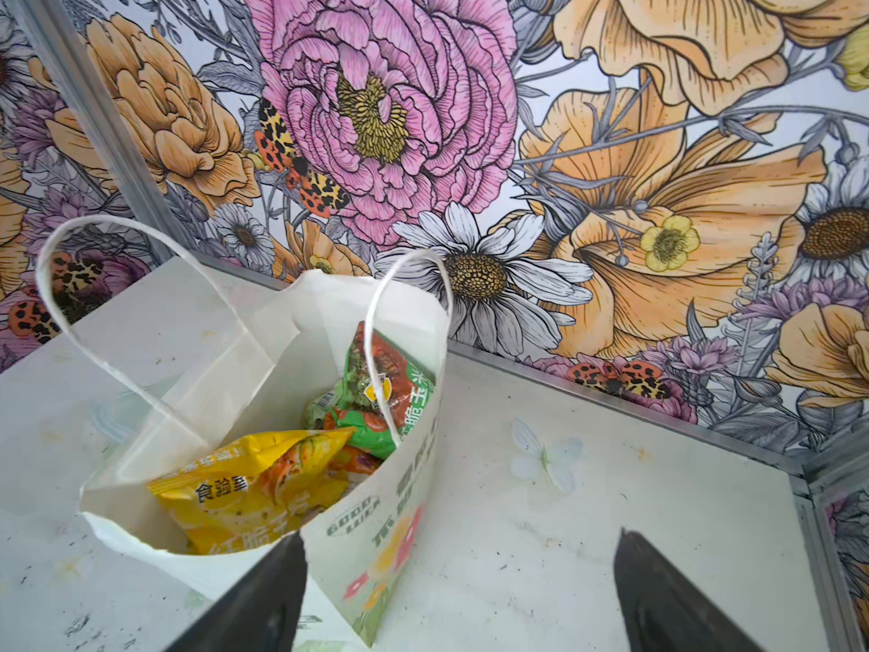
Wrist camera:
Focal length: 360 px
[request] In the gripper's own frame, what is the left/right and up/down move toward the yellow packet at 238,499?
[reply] left: 14.2 cm / down: 10.2 cm
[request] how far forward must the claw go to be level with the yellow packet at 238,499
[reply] 10.9 cm
